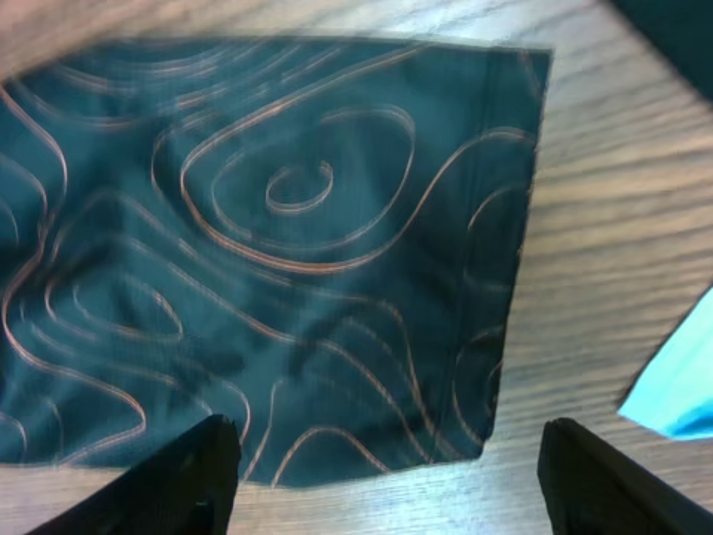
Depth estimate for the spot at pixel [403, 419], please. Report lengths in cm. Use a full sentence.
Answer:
Seen from the camera, the spot at pixel [403, 419] lies at a depth of 20.5 cm.
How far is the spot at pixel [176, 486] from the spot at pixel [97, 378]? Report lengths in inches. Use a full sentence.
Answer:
The estimated distance from the spot at pixel [97, 378] to the spot at pixel [176, 486] is 7.4 in.
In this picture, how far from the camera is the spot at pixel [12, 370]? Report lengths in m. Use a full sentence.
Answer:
Relative to the camera, the spot at pixel [12, 370] sits at a depth of 0.241 m.
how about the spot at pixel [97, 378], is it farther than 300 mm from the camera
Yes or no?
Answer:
no
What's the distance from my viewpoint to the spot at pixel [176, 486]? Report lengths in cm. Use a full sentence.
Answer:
The camera sees the spot at pixel [176, 486] at a depth of 7.1 cm.
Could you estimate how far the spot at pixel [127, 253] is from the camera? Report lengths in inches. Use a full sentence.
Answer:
The distance from the camera to the spot at pixel [127, 253] is 8.4 in.
